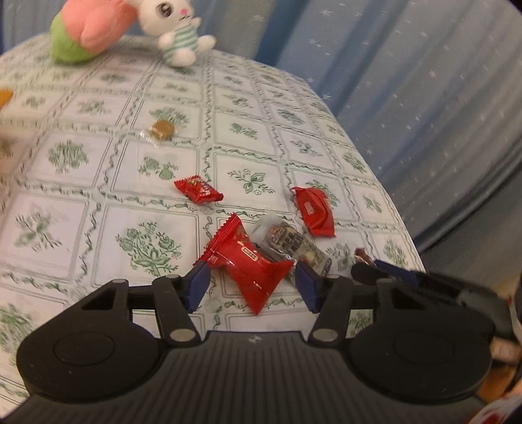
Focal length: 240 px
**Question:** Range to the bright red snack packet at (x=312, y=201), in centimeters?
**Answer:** 26 cm

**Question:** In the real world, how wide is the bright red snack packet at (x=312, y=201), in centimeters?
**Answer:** 3 cm

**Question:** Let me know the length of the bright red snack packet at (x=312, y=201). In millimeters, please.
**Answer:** 56 mm

